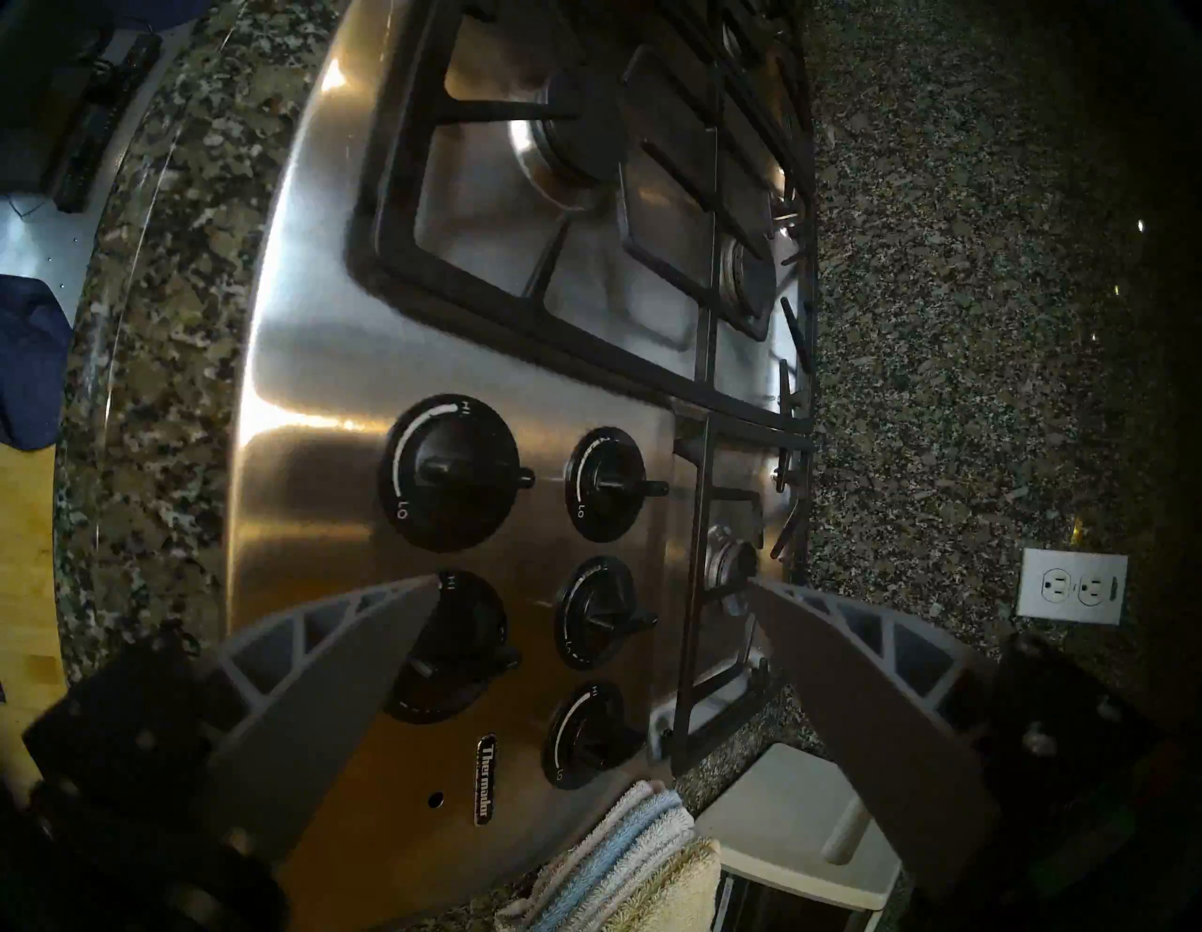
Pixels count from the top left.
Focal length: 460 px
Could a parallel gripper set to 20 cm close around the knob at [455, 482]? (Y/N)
Y
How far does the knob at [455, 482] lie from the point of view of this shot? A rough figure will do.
The depth is 19 cm.
